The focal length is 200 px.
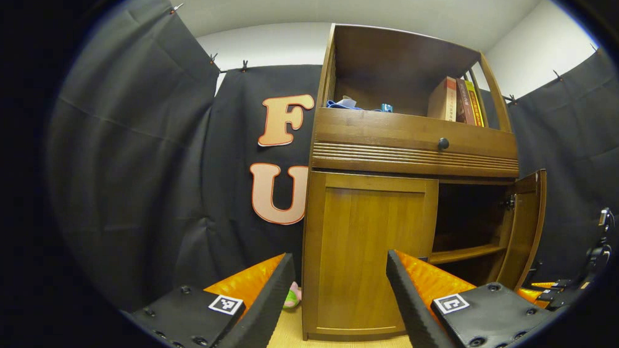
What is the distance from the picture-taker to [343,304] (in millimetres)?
342

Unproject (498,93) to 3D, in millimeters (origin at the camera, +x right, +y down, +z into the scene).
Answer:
(588, -289, 352)

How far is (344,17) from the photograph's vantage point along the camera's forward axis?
4.526ft

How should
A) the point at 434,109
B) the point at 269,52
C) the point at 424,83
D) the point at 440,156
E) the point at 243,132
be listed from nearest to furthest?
the point at 440,156
the point at 434,109
the point at 424,83
the point at 243,132
the point at 269,52

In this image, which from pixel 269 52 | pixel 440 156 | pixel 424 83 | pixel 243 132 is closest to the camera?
pixel 440 156

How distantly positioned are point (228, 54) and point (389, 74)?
1.353 metres

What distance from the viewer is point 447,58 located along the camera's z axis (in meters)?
0.510

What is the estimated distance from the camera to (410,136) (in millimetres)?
362

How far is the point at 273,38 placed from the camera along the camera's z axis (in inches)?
49.76

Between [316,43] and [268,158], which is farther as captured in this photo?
[316,43]

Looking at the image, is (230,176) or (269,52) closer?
(230,176)

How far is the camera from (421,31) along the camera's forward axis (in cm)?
129.6

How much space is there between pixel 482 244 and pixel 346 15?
7.496ft

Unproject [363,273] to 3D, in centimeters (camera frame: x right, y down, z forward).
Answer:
(10.1, 23.3, 34.5)

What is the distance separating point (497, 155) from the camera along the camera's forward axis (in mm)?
313

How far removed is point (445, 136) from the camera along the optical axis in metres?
0.350

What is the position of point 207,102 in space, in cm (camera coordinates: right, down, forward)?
(-57.5, -42.7, 91.0)

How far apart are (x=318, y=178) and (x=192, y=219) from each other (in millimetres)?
692

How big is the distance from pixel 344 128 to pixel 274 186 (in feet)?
1.959

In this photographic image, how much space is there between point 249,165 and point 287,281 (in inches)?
34.20

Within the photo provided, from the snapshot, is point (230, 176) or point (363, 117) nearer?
point (363, 117)

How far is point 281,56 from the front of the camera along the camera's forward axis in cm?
115.1

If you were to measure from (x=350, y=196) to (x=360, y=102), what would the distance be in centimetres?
60.8
